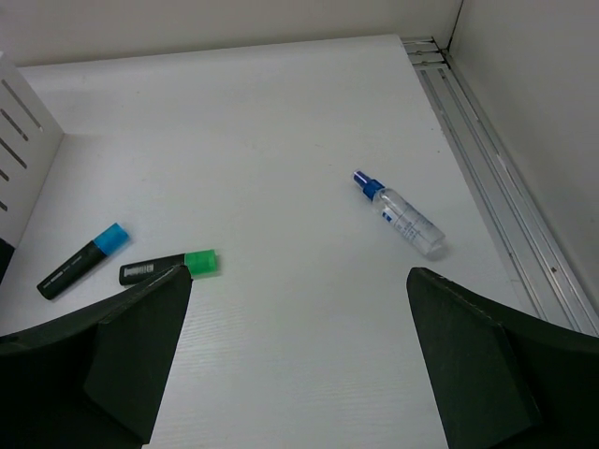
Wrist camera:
Tell me how much farther the gripper must advance to line up with the blue cap near (115, 236). [centimeters]
=> 17.9 cm.
Sideways adjustment for the blue cap near (115, 236) in centimeters?
=> 20.7 cm to the left.
